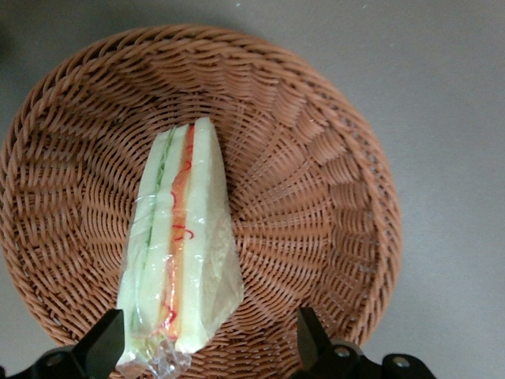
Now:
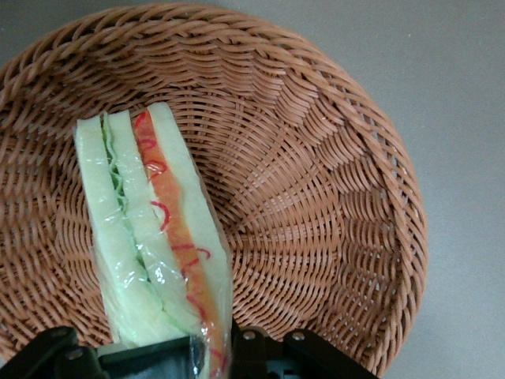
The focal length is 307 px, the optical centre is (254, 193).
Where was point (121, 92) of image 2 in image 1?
[138, 97]
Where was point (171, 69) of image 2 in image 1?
[181, 77]
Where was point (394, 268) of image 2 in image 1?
[373, 250]
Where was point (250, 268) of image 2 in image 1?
[250, 251]
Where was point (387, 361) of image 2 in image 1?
[368, 330]
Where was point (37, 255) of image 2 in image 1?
[66, 238]
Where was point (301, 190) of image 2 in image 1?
[295, 183]
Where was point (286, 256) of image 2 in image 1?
[281, 240]
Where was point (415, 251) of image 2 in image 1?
[391, 236]
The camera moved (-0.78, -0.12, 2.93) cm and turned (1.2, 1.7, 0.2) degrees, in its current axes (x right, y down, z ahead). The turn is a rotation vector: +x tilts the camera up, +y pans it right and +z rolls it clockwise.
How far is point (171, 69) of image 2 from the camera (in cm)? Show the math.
In image 1: (181, 77)
Lens distortion: small
With the camera's turn undone = (181, 77) rotated by (-1.2, -1.7, -0.2) degrees = (172, 84)
Shift in y = 84 − 69 = 15 px
Pixels from centre = 84 − 193 = -109 px
Depth = (focal length × move down − pixels from centre × move ahead) / shift = (307 × (-0.12) − (-109) × 2.93) / 15 = (-36.84 − (-319.37)) / 15 = 282.53 / 15 = 18.8 cm
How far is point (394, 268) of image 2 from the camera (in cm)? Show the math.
In image 1: (373, 250)
Lens distortion: small
With the camera's turn undone = (373, 250) rotated by (-1.2, -1.7, -0.2) degrees = (363, 256)
Shift in x = 363 − 394 = -31 px
Pixels from centre = 363 − 254 = 109 px
Depth = (focal length × move right − pixels from centre × move ahead) / shift = (307 × (-0.78) − 109 × 2.93) / (-31) = (-239.46 − 319.37) / (-31) = -558.83 / (-31) = 18.0 cm
